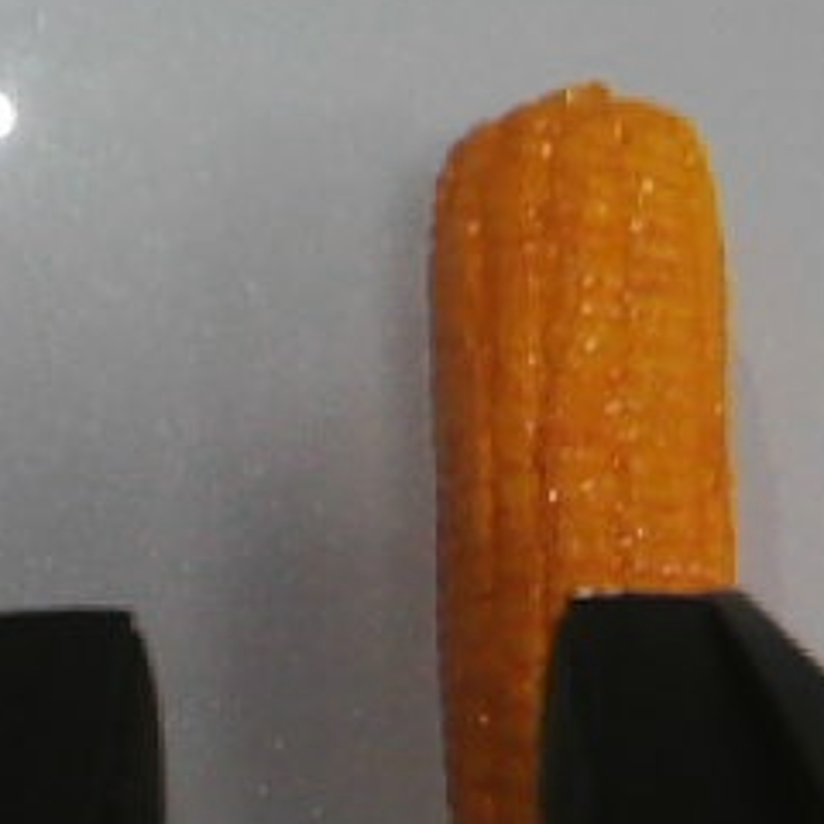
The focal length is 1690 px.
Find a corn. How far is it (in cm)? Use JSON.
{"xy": [581, 410], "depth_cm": 22.7}
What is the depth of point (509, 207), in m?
0.242
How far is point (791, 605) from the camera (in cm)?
26.0
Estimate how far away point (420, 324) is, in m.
0.281
